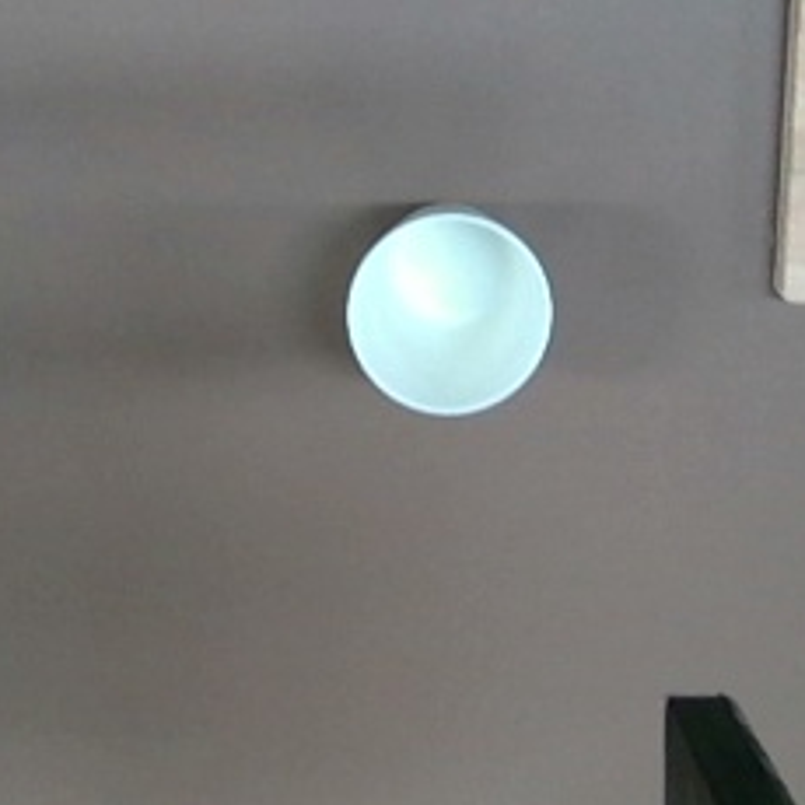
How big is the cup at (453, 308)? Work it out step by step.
Real size ~ 7.9 cm
Edges: (395, 396), (505, 230)
Size in the image = sqrt((505 - 395)**2 + (396 - 230)**2) = 199 px
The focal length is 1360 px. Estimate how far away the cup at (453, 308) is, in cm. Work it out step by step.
Depth = focal length * real size / size in the image = 1360 * 7.9 / 199 = 54.0 cm
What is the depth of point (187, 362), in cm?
59.9
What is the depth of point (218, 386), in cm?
60.0
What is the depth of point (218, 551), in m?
0.614
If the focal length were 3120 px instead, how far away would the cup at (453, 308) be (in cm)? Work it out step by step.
Depth = focal length * real size / size in the image = 3120 * 7.9 / 199 = 123.9 cm
